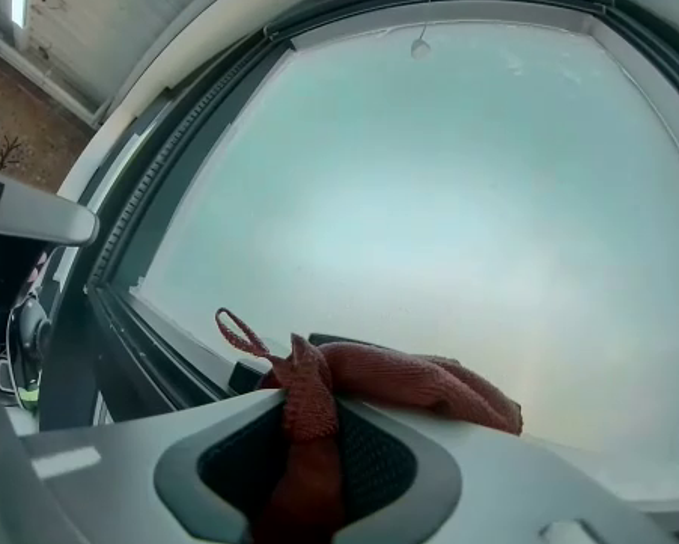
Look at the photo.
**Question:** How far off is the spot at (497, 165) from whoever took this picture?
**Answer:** 18.3 cm

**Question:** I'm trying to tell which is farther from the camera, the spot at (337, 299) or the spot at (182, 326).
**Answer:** the spot at (182, 326)

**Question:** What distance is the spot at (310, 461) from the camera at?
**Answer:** 7.5 cm

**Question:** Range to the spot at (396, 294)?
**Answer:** 17.1 cm

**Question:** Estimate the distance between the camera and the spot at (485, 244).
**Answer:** 16.2 cm

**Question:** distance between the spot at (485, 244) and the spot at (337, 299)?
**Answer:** 12.4 cm

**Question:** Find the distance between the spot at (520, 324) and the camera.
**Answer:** 13.4 cm

